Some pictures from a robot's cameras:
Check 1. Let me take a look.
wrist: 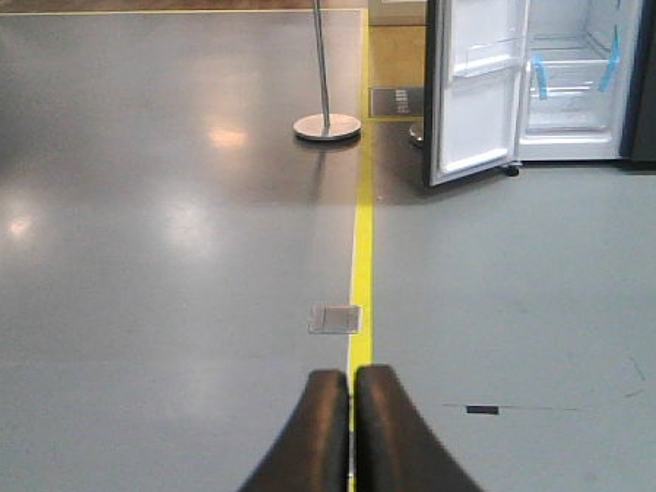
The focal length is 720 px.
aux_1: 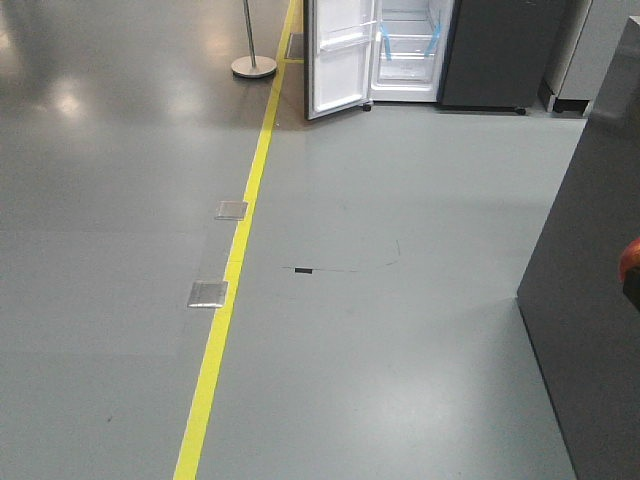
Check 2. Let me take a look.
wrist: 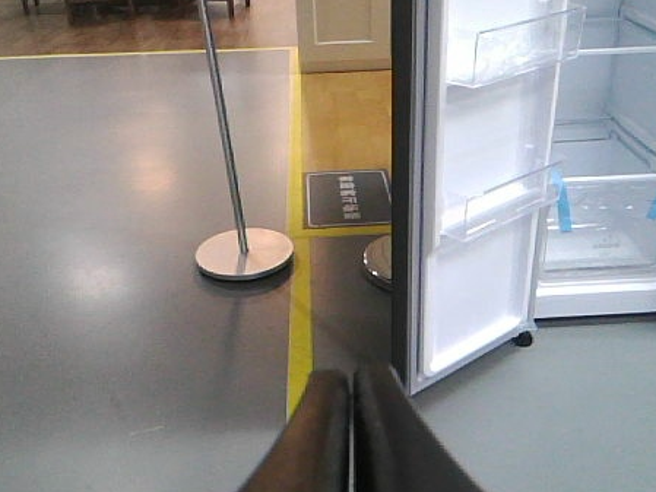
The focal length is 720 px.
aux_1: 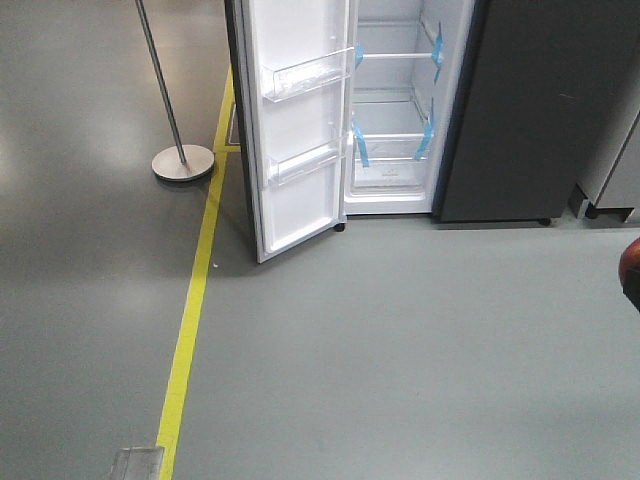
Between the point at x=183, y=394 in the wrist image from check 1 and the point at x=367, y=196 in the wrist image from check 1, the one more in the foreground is the point at x=183, y=394 in the wrist image from check 1.
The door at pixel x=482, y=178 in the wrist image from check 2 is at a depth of 1.29 metres.
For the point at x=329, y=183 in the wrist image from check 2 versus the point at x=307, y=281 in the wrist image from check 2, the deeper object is the point at x=329, y=183 in the wrist image from check 2.
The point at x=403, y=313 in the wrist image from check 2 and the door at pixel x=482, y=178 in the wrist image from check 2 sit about 0.28 metres from each other.
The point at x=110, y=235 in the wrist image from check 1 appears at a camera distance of 2.17 metres.
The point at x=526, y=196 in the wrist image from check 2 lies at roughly 1.35 metres from the camera.
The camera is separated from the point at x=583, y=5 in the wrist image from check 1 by 2.63 metres.
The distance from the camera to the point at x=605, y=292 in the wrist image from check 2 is 1.65 metres.
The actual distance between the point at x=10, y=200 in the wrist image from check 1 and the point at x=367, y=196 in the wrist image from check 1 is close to 1.19 metres.
